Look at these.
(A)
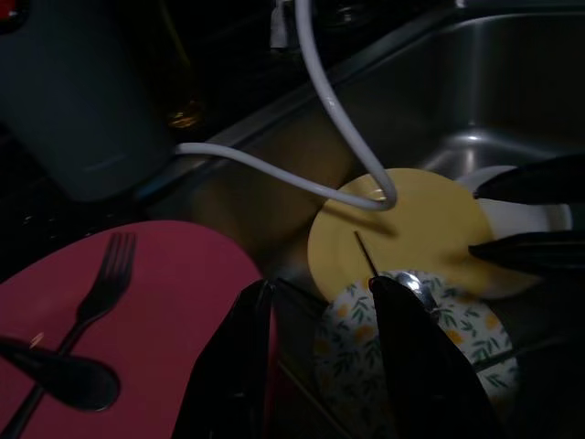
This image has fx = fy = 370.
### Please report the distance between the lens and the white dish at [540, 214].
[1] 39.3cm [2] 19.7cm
1

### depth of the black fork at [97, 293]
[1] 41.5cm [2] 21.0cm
2

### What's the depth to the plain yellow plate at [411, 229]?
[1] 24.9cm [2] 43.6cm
2

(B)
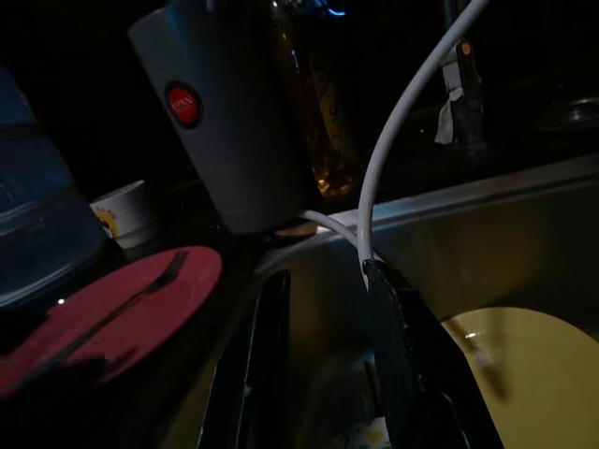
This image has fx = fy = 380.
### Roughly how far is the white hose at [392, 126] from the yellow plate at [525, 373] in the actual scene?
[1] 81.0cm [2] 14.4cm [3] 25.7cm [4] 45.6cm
3

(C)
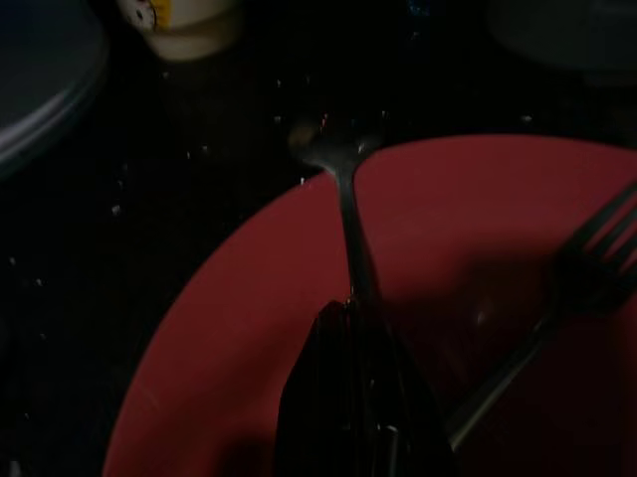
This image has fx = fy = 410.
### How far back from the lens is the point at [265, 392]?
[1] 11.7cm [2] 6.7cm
1

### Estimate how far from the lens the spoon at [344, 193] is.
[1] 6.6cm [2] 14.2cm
2

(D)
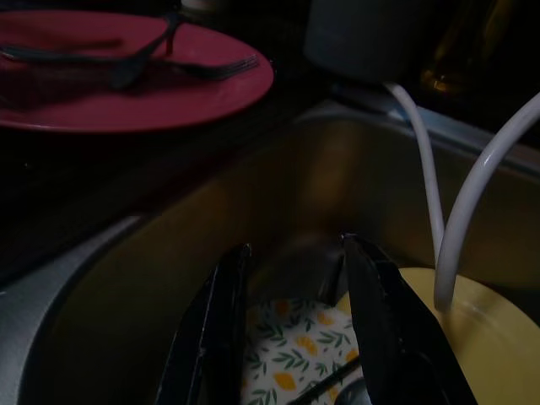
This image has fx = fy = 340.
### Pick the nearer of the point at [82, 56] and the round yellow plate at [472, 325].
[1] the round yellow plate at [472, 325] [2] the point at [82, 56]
2

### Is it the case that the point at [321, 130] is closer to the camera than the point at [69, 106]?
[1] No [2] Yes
1

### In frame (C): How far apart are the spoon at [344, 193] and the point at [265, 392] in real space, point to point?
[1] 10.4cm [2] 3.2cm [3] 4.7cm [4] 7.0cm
4

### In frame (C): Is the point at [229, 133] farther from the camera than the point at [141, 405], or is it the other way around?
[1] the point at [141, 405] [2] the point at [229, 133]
2

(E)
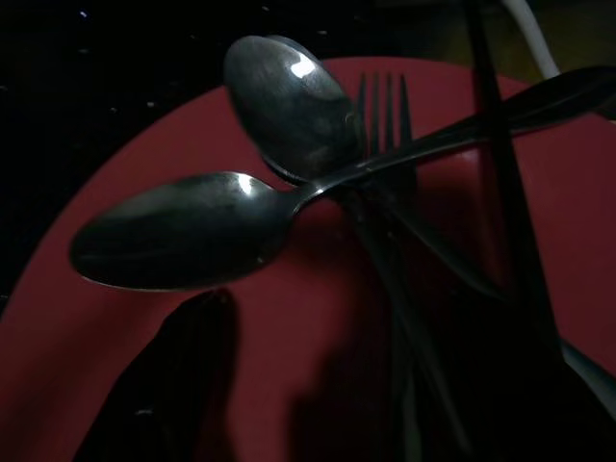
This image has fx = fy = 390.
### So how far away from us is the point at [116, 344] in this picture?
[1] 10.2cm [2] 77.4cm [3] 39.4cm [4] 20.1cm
1

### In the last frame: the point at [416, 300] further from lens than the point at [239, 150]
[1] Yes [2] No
2

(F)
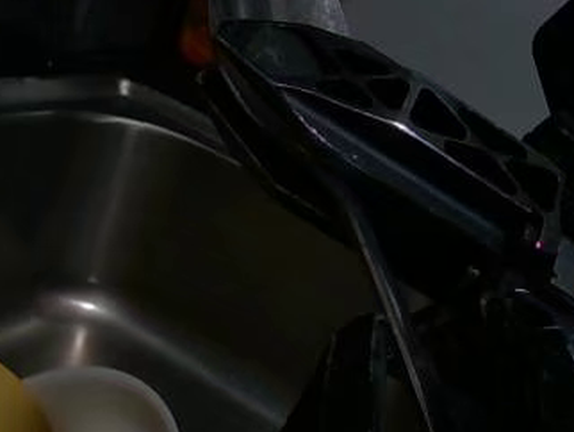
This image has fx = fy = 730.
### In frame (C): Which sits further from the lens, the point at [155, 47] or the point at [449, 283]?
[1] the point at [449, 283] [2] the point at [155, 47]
2

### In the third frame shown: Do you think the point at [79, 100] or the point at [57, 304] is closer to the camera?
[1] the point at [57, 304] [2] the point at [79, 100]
1

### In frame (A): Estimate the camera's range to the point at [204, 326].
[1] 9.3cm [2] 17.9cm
2

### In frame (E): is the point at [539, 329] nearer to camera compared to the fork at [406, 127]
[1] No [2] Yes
2

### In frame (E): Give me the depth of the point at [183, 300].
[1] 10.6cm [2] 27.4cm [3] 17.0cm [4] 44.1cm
1

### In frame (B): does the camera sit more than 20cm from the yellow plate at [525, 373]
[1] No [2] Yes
2

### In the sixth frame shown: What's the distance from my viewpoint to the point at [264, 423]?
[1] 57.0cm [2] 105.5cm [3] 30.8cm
1

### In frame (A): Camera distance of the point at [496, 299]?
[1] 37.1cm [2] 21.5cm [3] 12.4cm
1

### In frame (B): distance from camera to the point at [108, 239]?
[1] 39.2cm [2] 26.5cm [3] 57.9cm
3

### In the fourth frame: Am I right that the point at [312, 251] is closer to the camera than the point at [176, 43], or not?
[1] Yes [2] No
2

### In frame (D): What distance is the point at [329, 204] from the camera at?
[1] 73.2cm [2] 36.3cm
2

